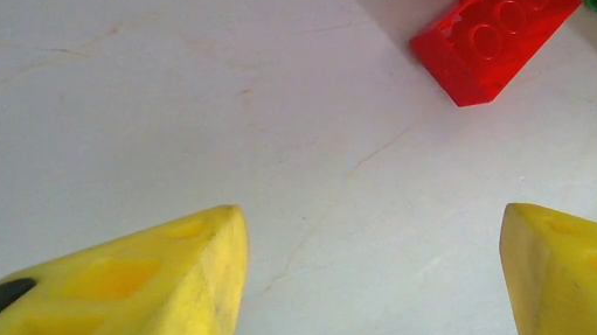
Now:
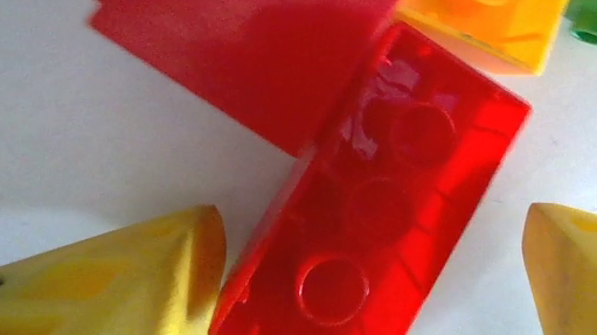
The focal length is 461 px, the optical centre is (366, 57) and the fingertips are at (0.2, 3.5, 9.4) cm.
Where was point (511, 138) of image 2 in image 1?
[569, 13]
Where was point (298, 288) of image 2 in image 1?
[471, 35]
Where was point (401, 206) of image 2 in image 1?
[519, 18]
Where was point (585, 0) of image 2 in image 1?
out of view
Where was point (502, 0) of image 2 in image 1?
out of view
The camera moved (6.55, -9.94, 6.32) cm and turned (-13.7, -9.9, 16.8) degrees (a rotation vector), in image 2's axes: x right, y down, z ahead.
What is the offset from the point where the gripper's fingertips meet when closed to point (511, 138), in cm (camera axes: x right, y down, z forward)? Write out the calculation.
In image 1: (569, 13)
Lens distortion: small
Without the rotation = (569, 13) rotated by (13.7, 9.9, -16.8) degrees = (648, -194)
Disparity in y = -194 - 138 = -332 px
Pixels from centre = -194 - 57 = -251 px
Depth = (focal length * move down - pixels from centre * move ahead) / disparity = (461 * (-9.94) - (-251) * 6.32) / (-332) = (-4582.34 - (-1586.32)) / (-332) = -2996.02 / (-332) = 9.0 cm
Right of the camera = (x - centre x) * depth / focal length = (511 - 366) * 9.0 / 461 = 2.8 cm
Down from the camera = (y - centre y) * depth / focal length = (138 - 57) * 9.0 / 461 = 1.6 cm
Offset = (right, down, depth) - fingertips = (2.8, 1.6, 9.0) - (0.2, 3.5, 9.4) = (2.6, -1.9, -0.4) cm
Would the fingertips close on that exact spot? no
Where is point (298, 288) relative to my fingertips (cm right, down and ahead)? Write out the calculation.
In image 1: (471, 35)
Lens distortion: small
Without the rotation = (471, 35) rotated by (13.7, 9.9, -16.8) degrees = (537, -128)
Disparity in y = -128 - 288 = -416 px
Pixels from centre = -128 - 57 = -185 px
Depth = (focal length * move down - pixels from centre * move ahead) / disparity = (461 * (-9.94) - (-185) * 6.32) / (-416) = (-4582.34 - (-1169.2)) / (-416) = -3413.14 / (-416) = 8.2 cm
Right of the camera = (x - centre x) * depth / focal length = (298 - 366) * 8.2 / 461 = -1.2 cm
Down from the camera = (y - centre y) * depth / focal length = (288 - 57) * 8.2 / 461 = 4.1 cm
Offset = (right, down, depth) - fingertips = (-1.2, 4.1, 8.2) - (0.2, 3.5, 9.4) = (-1.4, 0.6, -1.2) cm
Would the fingertips close on that exact spot? yes
